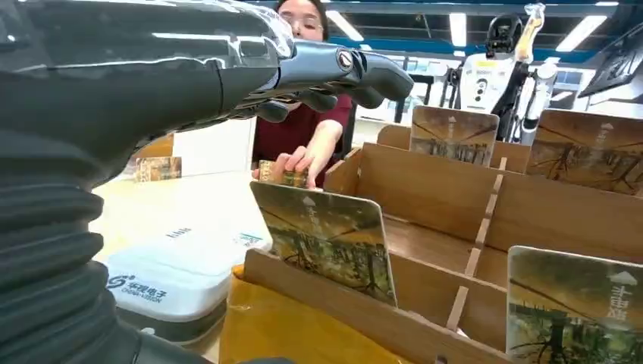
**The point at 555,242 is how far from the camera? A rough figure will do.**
approx. 0.18 m

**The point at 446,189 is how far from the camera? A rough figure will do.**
approx. 0.21 m

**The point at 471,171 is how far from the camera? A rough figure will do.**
approx. 0.20 m

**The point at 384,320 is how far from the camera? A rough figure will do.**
approx. 0.12 m

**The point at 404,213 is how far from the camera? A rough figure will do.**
approx. 0.23 m

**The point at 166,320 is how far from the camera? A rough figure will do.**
approx. 0.16 m

